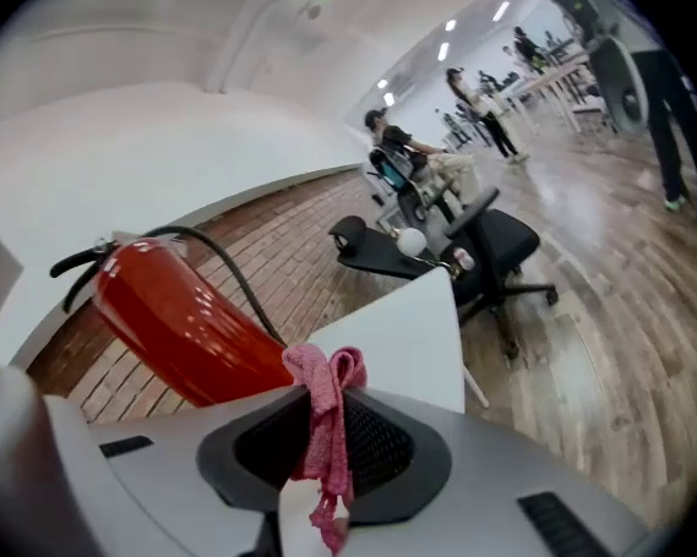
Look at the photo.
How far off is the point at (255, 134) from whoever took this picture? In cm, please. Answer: about 111.7 centimeters
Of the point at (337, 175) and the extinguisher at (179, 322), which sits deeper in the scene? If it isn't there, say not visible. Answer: the point at (337, 175)
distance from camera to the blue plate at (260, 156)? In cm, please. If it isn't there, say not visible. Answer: not visible
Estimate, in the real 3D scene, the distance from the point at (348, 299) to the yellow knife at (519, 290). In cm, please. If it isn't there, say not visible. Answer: not visible
